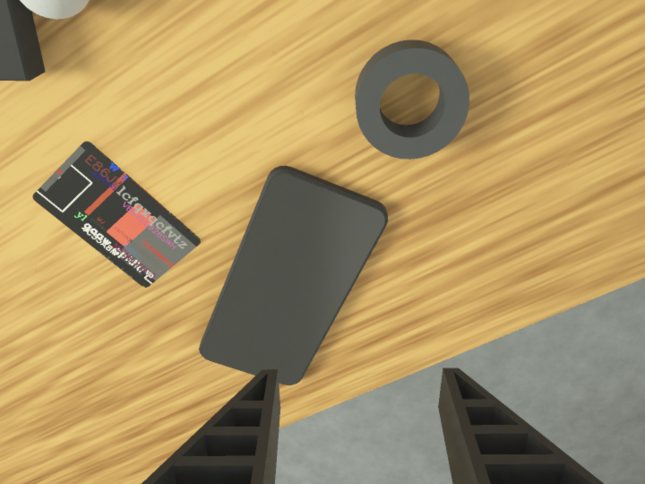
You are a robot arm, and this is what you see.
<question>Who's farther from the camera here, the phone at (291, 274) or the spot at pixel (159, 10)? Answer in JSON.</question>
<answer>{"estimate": "phone at (291, 274)"}</answer>
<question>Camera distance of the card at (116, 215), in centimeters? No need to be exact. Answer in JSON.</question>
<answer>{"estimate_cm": 34}</answer>
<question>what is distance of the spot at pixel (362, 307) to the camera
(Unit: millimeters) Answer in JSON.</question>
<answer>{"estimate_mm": 368}</answer>
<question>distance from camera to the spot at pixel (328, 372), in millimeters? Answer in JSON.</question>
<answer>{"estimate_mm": 397}</answer>
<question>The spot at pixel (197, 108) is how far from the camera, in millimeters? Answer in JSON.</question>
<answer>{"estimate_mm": 303}</answer>
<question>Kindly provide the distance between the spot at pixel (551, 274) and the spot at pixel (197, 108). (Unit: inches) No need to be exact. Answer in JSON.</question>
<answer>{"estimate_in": 9}</answer>
